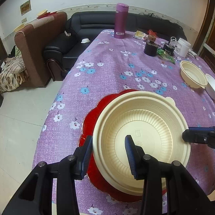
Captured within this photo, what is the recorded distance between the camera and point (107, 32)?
523mm

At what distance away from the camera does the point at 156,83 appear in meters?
0.287

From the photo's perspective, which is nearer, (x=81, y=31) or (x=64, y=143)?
(x=64, y=143)

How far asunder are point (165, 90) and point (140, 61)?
0.145 meters

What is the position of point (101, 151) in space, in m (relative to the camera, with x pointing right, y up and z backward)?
(-0.008, -0.051, -0.109)

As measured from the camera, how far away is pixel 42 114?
3.469 feet

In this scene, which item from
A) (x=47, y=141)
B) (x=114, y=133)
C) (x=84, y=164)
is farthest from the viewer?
(x=47, y=141)

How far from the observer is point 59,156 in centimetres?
16.1

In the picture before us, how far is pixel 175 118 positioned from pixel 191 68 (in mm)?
386

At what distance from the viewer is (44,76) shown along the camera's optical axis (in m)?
1.180

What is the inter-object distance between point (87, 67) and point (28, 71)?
49.13 inches

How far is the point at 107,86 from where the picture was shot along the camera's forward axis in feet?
0.832

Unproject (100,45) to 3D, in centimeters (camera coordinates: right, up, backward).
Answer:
(-3.2, 26.9, -38.4)

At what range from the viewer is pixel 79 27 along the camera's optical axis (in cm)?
111.4

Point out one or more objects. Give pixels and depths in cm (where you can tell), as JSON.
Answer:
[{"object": "large cream plastic bowl", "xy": [143, 132], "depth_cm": 16.2}, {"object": "purple flask", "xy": [120, 21]}, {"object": "white bowl", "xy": [214, 87]}, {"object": "red scalloped plate", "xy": [93, 119], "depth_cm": 16.4}, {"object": "white container", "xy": [183, 49], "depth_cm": 39.9}, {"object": "purple flowered tablecloth", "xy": [110, 66], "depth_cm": 30.1}]

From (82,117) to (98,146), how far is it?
0.109 meters

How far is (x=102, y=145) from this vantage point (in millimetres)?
118
